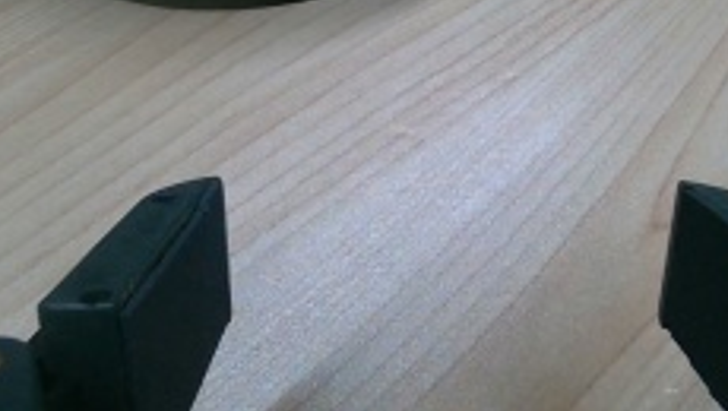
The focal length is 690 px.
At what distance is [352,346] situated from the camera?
0.12 meters

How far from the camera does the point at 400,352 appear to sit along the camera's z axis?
0.12 meters

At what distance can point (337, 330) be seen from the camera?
12.7cm

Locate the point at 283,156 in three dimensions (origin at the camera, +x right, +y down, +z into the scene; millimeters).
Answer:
(-17, -11, 150)

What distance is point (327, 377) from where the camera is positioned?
122 mm

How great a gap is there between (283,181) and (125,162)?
0.116 ft

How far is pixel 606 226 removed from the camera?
137 mm

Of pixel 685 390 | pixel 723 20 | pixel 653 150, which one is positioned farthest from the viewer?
pixel 723 20

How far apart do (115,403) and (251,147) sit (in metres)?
0.09

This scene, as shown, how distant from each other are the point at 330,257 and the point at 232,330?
0.02 metres

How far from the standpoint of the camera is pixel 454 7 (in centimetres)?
17.4

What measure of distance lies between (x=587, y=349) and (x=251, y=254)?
6.6 centimetres

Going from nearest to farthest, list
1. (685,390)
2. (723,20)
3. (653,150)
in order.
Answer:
(685,390) < (653,150) < (723,20)

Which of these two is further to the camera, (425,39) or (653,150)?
(425,39)

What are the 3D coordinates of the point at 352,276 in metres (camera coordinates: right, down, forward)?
(-0.002, 0.014, 0.133)

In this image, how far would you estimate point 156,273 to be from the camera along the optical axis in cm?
7.4

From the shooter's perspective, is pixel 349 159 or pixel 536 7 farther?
pixel 536 7

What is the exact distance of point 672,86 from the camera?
0.514 ft

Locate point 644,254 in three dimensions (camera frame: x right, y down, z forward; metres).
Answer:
(0.055, 0.010, 0.133)

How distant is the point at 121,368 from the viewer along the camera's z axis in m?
0.07

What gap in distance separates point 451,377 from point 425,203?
37 millimetres

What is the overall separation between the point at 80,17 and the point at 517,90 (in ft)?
0.37

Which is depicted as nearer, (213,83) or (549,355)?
(549,355)
